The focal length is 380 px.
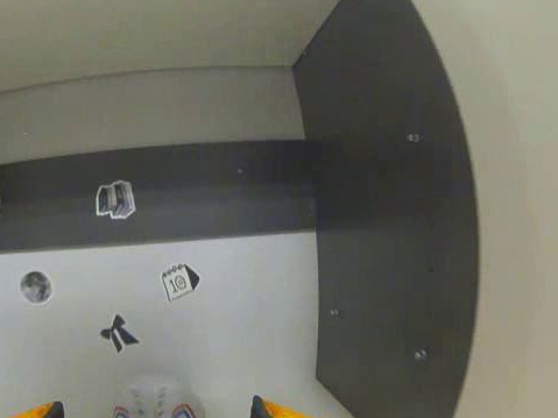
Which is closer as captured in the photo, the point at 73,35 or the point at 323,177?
the point at 73,35

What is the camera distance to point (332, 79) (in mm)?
366

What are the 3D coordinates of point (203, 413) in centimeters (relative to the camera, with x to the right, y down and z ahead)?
(-6.8, 25.7, 34.5)

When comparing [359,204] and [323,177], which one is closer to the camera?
[359,204]

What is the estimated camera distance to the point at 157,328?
0.378 metres

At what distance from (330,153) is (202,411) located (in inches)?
13.90

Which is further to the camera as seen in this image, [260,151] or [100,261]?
[260,151]

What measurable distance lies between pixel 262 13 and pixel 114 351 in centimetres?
45.1

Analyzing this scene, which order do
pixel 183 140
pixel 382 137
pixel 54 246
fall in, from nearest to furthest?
pixel 382 137 < pixel 54 246 < pixel 183 140

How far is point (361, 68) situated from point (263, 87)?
18.1cm

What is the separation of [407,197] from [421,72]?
102 millimetres

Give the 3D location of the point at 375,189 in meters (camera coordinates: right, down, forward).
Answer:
(0.085, -0.020, 0.312)

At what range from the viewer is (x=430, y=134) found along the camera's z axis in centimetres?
23.3

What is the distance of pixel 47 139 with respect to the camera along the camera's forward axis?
1.213 ft

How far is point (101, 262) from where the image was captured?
37.0 centimetres

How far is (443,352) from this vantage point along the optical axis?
0.211 m

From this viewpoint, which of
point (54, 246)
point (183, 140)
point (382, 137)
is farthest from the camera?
point (183, 140)

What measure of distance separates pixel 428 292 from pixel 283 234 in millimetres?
223

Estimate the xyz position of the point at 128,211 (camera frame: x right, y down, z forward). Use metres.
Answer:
(-0.166, 0.001, 0.386)

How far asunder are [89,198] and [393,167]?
0.318 metres

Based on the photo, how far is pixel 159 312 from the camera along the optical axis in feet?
1.249

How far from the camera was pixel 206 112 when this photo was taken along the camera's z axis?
429 mm

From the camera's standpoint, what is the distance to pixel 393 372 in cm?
26.5
